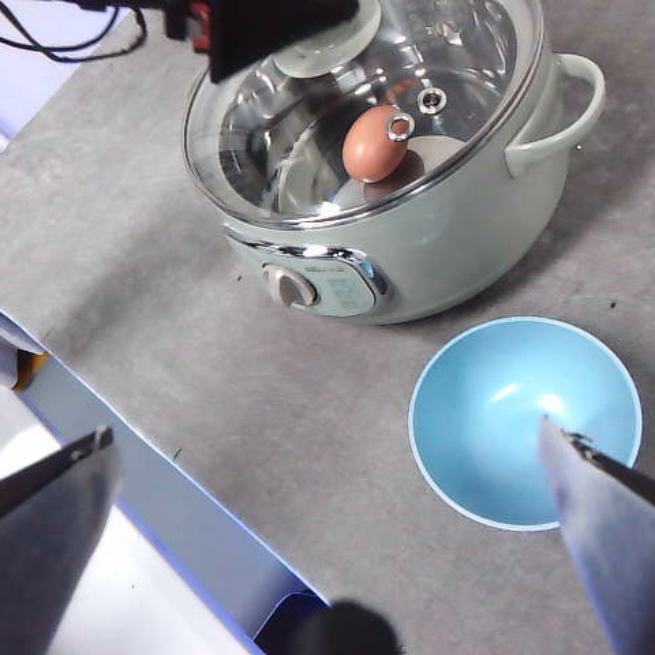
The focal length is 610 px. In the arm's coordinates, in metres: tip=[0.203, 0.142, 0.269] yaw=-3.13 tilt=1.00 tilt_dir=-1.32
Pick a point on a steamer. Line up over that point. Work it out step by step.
Steamer: pixel (434, 261)
Where the gripper would land: (493, 623)
Offset right in the image ≈ 0.002 m
Offset up in the image ≈ 0.184 m
Image right, in the arm's axes = (cos(yaw), sin(yaw)) = (cos(-3.13), sin(-3.13)) = (-1.000, -0.012)
Image up, in the arm's axes = (-sin(yaw), cos(yaw)) = (0.012, -1.000)
Move = offset right · image right + offset up · image up = 0.002 · (-1.000, -0.012) + 0.184 · (0.012, -1.000) = (0.000, -0.184) m
Goal = tip + move = (0.203, 0.142) + (0.000, -0.184) = (0.203, -0.042) m
Distance to move = √(0.000² + (-0.184)²) = 0.184 m
Lined up to begin with (within 0.02 m)? 0.184 ≥ 0.02, so no
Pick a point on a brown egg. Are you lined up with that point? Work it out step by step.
Brown egg: pixel (375, 143)
Where the gripper would land: (493, 623)
Offset right in the image ≈ -0.030 m
Offset up in the image ≈ 0.292 m
Image right, in the arm's axes = (cos(yaw), sin(yaw)) = (cos(-3.13), sin(-3.13)) = (-1.000, -0.012)
Image up, in the arm's axes = (-sin(yaw), cos(yaw)) = (0.012, -1.000)
Move = offset right · image right + offset up · image up = -0.030 · (-1.000, -0.012) + 0.292 · (0.012, -1.000) = (0.034, -0.292) m
Goal = tip + move = (0.203, 0.142) + (0.034, -0.292) = (0.237, -0.150) m
Distance to move = √(0.034² + (-0.292)²) = 0.294 m
Lined up (within 0.02 m)? 0.294 ≥ 0.02, so no
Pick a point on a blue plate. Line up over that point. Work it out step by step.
Blue plate: pixel (461, 411)
Where the gripper would land: (493, 623)
Offset right in the image ≈ 0.000 m
Offset up in the image ≈ 0.115 m
Image right, in the arm's axes = (cos(yaw), sin(yaw)) = (cos(-3.13), sin(-3.13)) = (-1.000, -0.012)
Image up, in the arm's axes = (-sin(yaw), cos(yaw)) = (0.012, -1.000)
Move = offset right · image right + offset up · image up = 0.000 · (-1.000, -0.012) + 0.115 · (0.012, -1.000) = (0.001, -0.115) m
Goal = tip + move = (0.203, 0.142) + (0.001, -0.115) = (0.204, 0.027) m
Distance to move = √(0.001² + (-0.115)²) = 0.115 m
Lined up to begin with (within 0.02 m)? 0.115 ≥ 0.02, so no
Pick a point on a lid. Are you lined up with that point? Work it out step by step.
Lid: pixel (285, 152)
Where the gripper would land: (493, 623)
Offset right in the image ≈ -0.111 m
Offset up in the image ≈ 0.340 m
Image right, in the arm's axes = (cos(yaw), sin(yaw)) = (cos(-3.13), sin(-3.13)) = (-1.000, -0.012)
Image up, in the arm's axes = (-sin(yaw), cos(yaw)) = (0.012, -1.000)
Move = offset right · image right + offset up · image up = -0.111 · (-1.000, -0.012) + 0.340 · (0.012, -1.000) = (0.115, -0.339) m
Goal = tip + move = (0.203, 0.142) + (0.115, -0.339) = (0.318, -0.197) m
Distance to move = √(0.115² + (-0.339)²) = 0.358 m
Lined up (within 0.02 m)? 0.358 ≥ 0.02, so no
